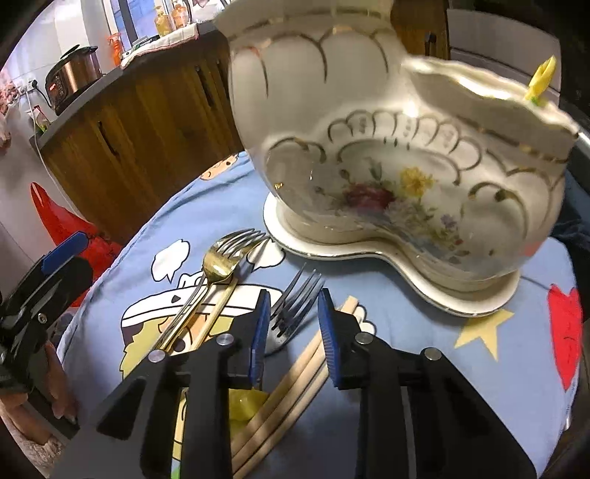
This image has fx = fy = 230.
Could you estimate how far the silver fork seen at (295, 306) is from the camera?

around 13.5 cm

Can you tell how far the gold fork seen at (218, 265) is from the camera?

around 14.6 cm

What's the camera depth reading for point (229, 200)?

around 20.7 cm

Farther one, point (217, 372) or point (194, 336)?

point (194, 336)

